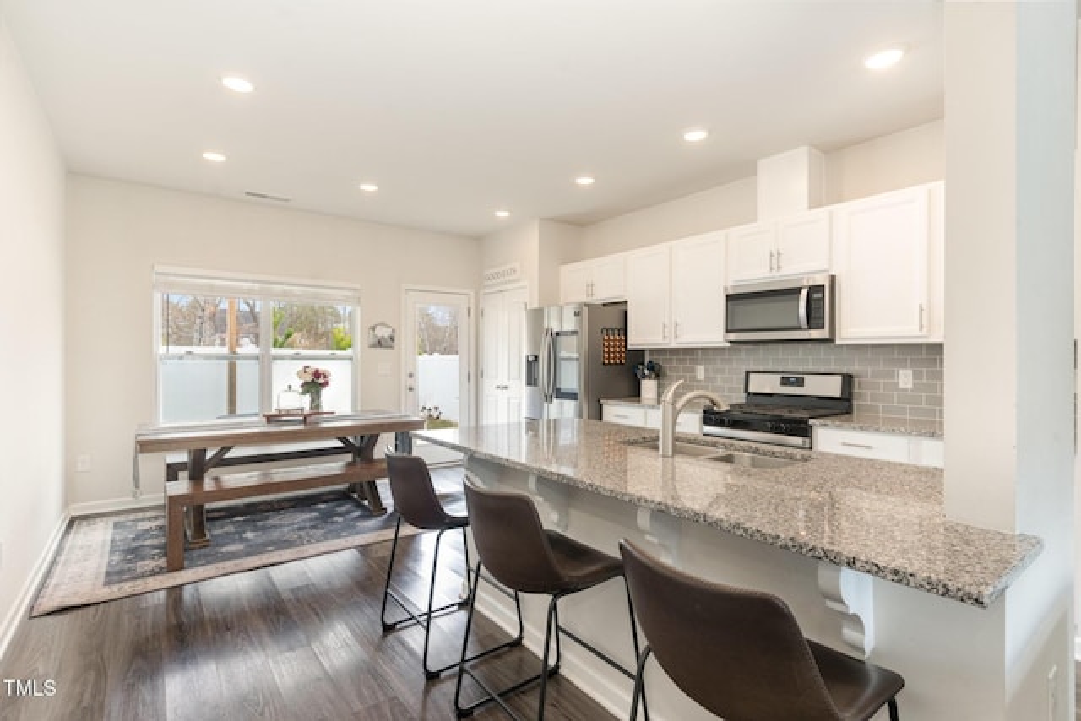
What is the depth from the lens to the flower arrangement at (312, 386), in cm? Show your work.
Edges: (314, 366), (314, 412)
Real size across the line of sight ~ 36.0 cm
Apparent size = 412 - 366 = 46 px
Focal length ~ 540 px
Distance = focal length * real size / apparent size = 540 * 36.0 / 46 = 422.6 cm
